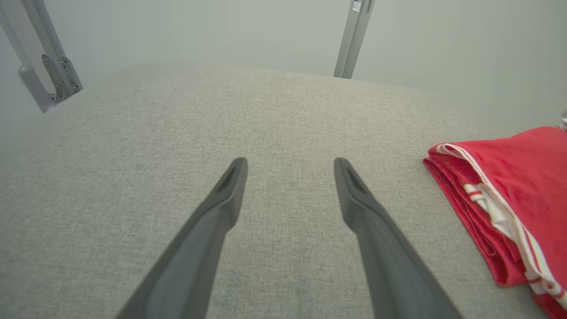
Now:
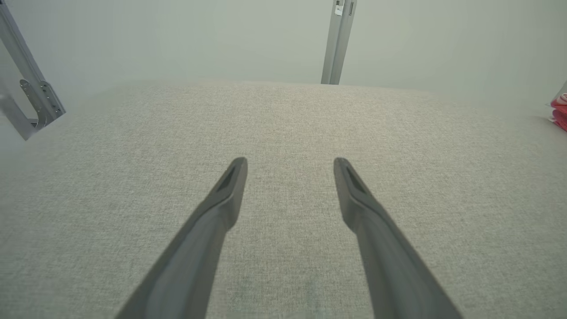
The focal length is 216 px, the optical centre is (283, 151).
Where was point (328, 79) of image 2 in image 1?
[341, 73]
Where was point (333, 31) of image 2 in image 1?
[350, 27]
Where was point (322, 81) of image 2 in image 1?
[335, 74]
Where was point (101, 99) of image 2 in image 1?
[125, 74]
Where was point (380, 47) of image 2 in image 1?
[395, 46]
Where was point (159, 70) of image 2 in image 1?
[176, 54]
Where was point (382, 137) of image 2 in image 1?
[391, 127]
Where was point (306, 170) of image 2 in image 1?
[317, 151]
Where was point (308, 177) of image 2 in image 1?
[319, 157]
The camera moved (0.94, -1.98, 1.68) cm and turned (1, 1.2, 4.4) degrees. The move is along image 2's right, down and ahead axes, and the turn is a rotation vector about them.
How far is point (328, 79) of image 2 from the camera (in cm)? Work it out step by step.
Match in image 1: (341, 73)
Lens distortion: small
With the camera's turn undone = (341, 73) rotated by (-1, -1.2, -4.4) degrees = (330, 74)
Disparity in y = 74 - 79 = -5 px, too small to triangulate
Depth ≈ 77.9 cm
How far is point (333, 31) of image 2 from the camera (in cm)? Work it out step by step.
Match in image 1: (350, 27)
Lens distortion: small
With the camera's turn undone = (350, 27) rotated by (-1, -1.2, -4.4) degrees = (335, 28)
Disparity in y = 28 - 31 = -3 px, too small to triangulate
Depth ≈ 68.5 cm
